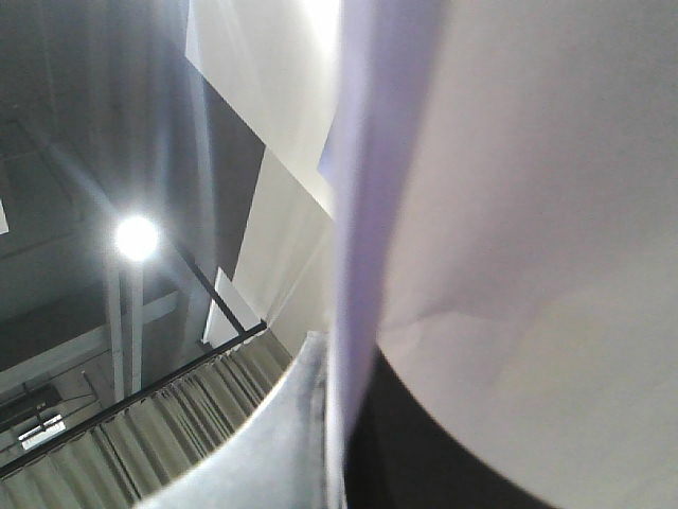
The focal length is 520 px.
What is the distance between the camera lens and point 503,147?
13.15 inches

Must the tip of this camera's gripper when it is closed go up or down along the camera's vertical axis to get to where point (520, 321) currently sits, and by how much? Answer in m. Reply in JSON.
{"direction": "down", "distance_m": 0.028}

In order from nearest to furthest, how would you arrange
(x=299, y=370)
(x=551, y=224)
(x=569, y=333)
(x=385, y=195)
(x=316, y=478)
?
(x=316, y=478)
(x=299, y=370)
(x=385, y=195)
(x=551, y=224)
(x=569, y=333)

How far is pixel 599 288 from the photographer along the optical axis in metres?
0.32

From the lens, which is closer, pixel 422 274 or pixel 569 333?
pixel 569 333

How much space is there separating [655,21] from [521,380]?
26.2 centimetres

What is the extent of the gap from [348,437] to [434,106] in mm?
291

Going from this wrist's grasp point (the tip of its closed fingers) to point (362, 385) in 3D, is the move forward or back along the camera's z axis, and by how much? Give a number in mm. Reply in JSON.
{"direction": "back", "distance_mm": 29}

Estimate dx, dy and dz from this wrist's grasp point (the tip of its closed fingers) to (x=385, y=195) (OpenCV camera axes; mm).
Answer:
(27, -54, 180)

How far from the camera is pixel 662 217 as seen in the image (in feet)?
0.91

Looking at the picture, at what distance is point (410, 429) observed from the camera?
0.260 feet

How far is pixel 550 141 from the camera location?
309mm

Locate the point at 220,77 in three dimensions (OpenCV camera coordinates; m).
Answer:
(-0.538, -0.740, 2.433)

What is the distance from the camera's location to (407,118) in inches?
13.03

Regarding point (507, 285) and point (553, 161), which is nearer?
point (553, 161)

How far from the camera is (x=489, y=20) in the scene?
402 mm

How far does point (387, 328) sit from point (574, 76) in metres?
0.23

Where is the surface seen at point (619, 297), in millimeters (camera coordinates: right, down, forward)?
(168, 36, 314)

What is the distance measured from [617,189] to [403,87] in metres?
0.13

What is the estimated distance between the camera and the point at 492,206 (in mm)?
351

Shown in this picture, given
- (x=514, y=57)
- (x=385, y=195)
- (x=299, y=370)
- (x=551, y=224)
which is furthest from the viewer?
(x=514, y=57)

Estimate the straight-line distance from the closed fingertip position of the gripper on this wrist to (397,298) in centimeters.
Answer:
30.3

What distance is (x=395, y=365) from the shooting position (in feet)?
1.88

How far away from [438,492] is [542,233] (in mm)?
293

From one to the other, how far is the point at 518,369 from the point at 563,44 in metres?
0.23

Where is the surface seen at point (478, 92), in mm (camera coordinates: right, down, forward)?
(92, -94, 342)

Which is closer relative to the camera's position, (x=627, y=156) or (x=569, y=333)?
(x=627, y=156)
